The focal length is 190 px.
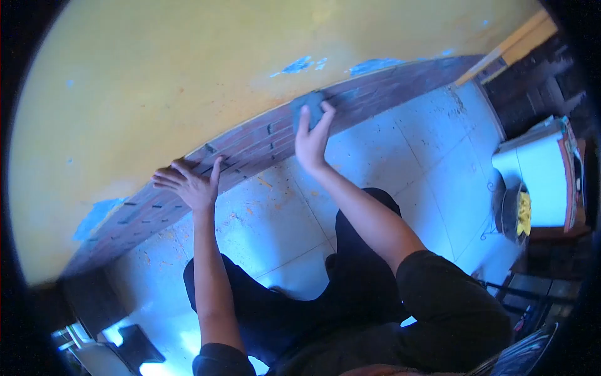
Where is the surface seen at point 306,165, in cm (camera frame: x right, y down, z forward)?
(0.6, -3.4, 40.5)

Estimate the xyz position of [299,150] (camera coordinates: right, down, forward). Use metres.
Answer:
(-0.008, -0.063, 0.398)

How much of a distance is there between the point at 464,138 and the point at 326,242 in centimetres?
111.2

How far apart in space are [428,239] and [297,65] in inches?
36.80

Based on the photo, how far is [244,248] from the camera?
74.0cm

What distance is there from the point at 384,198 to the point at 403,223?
0.128 meters

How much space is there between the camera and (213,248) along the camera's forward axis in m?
0.391

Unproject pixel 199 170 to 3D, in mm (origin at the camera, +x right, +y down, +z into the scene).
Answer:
(-239, -25, 396)

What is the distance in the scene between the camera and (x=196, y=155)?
13.41 inches

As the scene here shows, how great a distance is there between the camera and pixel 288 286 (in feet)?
2.286

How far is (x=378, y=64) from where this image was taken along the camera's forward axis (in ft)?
1.160

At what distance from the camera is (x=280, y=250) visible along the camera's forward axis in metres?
0.754

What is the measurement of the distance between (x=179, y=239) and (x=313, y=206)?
63.3cm

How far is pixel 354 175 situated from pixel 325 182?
44.3 centimetres

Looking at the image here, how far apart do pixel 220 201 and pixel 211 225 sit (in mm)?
360

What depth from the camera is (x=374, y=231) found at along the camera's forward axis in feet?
1.221

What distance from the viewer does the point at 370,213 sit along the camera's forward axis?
37.6 centimetres

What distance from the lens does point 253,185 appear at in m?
0.772
